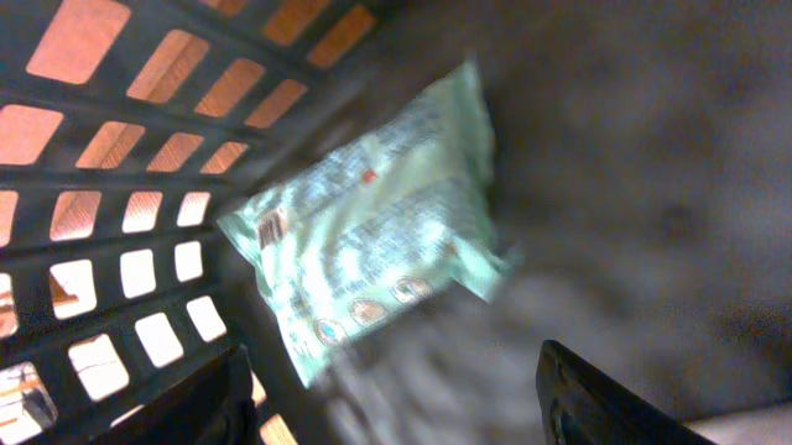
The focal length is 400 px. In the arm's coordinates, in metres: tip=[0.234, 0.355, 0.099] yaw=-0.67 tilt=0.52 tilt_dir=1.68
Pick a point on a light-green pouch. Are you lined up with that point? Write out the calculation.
Light-green pouch: pixel (361, 235)
Going straight down, the gripper lands at: (465, 288)
Error right in the picture ≈ -0.025 m
Error up in the picture ≈ 0.026 m
Picture right, in the arm's axes = (cos(yaw), sin(yaw)) = (cos(-0.67), sin(-0.67)) = (0.784, -0.621)
Picture up, in the arm's axes = (-sin(yaw), cos(yaw)) = (0.621, 0.784)
Move = error right * picture right + error up * picture up = -0.025 * (0.784, -0.621) + 0.026 * (0.621, 0.784) = (-0.003, 0.036) m
Target = tip + move = (0.234, 0.355) + (-0.003, 0.036) = (0.231, 0.391) m
Distance to move = sqrt((-0.003)^2 + 0.036^2) = 0.036 m
Lined up (within 0.02 m)? 0.036 >= 0.02, so no
